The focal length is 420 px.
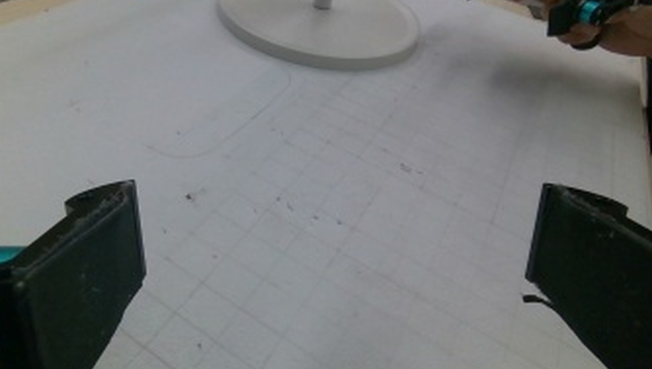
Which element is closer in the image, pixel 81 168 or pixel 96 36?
pixel 81 168

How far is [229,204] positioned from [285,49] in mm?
185

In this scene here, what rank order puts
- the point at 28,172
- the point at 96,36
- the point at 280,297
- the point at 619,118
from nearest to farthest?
the point at 280,297, the point at 28,172, the point at 96,36, the point at 619,118

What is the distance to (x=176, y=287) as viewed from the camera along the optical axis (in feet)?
0.644

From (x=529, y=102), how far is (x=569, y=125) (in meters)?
0.041

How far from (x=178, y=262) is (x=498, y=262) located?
180 mm

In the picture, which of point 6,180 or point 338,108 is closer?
point 6,180

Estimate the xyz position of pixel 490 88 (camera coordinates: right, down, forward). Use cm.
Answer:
(15.9, -9.3, 42.2)

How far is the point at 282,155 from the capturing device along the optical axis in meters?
0.284

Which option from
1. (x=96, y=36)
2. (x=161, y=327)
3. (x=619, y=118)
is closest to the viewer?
(x=161, y=327)

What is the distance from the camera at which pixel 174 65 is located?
0.341 m

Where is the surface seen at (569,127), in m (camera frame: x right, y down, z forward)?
(0.215, -0.051, 0.392)

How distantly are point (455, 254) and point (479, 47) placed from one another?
31.8 cm

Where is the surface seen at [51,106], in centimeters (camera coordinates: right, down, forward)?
(-18.7, -5.3, 27.1)

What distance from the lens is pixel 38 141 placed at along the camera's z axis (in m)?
0.245

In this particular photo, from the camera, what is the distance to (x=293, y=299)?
20.6cm

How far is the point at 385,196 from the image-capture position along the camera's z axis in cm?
27.5

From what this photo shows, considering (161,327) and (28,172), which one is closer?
(161,327)

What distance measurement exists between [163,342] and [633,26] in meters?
0.433

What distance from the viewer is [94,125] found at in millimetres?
267

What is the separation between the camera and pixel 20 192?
21.6cm

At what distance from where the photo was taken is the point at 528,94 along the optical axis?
1.402 ft

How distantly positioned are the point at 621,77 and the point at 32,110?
23.25 inches
